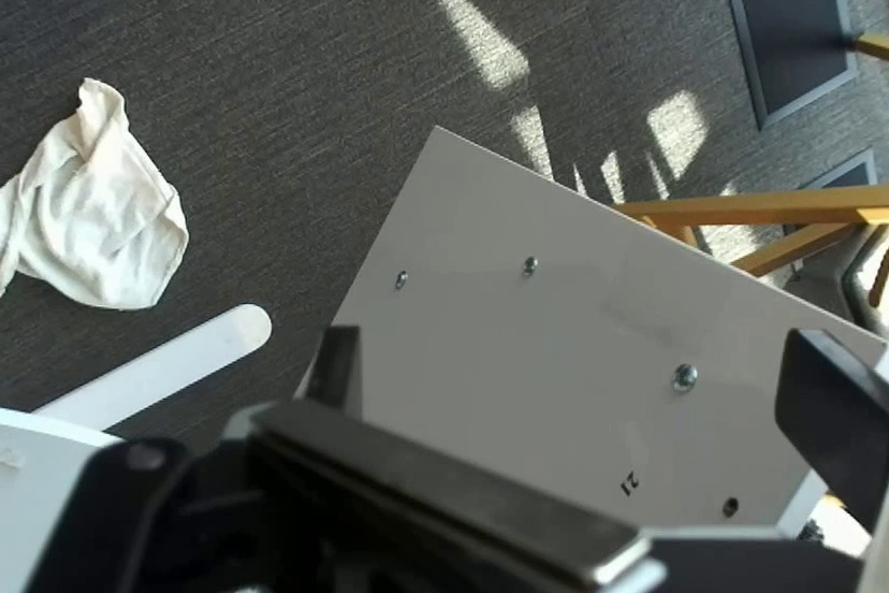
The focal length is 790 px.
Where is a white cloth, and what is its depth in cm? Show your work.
Pixel: (81, 226)
Edges: (24, 167), (154, 302)
Size in the image = √((154 − 24)² + (302 − 167)²) = 187 px
Real size ≈ 27.4 cm
Depth = focal length × real size / size in the image = 790 × 27.4 / 187 = 115.8 cm
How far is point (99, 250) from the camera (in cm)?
118.0
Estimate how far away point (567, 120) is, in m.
1.428
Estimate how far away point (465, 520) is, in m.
0.083
